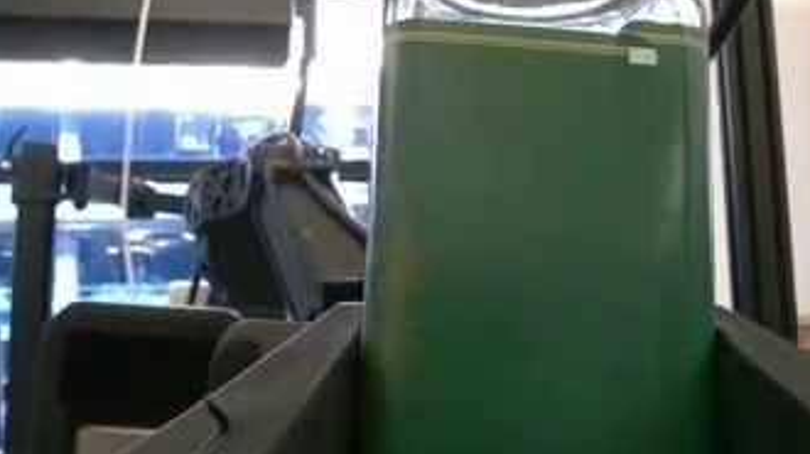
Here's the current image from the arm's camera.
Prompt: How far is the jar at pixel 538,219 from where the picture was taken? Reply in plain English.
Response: Roughly 88 mm.

